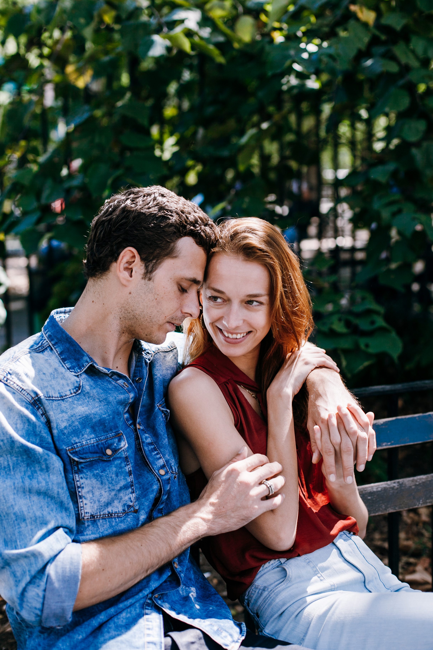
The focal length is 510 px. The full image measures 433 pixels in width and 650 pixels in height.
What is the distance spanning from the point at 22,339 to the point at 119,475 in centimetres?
750

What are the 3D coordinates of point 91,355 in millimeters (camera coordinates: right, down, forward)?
(-419, 102, 1706)

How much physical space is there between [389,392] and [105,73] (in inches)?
94.3

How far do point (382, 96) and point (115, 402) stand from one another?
2409 mm

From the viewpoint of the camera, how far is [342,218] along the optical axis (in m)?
3.60

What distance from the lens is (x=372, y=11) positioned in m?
3.02

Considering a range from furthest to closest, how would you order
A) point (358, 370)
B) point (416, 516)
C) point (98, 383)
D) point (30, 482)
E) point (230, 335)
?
point (416, 516) > point (358, 370) > point (230, 335) > point (98, 383) > point (30, 482)

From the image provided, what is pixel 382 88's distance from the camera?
2.95 m

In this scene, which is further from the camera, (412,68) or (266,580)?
(412,68)

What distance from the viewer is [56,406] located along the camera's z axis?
4.93 ft

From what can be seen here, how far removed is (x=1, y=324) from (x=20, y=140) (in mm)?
1184

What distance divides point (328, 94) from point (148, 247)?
2.51m

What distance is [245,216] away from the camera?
2.91m

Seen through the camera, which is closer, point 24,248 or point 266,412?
point 266,412

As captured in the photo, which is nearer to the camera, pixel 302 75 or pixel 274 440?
pixel 274 440

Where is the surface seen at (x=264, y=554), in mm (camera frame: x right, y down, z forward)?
(173, 823, 1827)

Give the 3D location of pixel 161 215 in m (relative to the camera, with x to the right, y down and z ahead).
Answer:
(-0.18, -0.37, 1.71)

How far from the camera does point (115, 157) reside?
2807mm

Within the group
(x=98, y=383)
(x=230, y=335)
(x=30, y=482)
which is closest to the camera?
(x=30, y=482)

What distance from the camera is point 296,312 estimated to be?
2090 mm

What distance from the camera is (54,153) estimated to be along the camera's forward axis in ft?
9.52

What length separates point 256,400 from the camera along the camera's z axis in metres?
2.10

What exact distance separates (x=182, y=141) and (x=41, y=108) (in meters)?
0.98
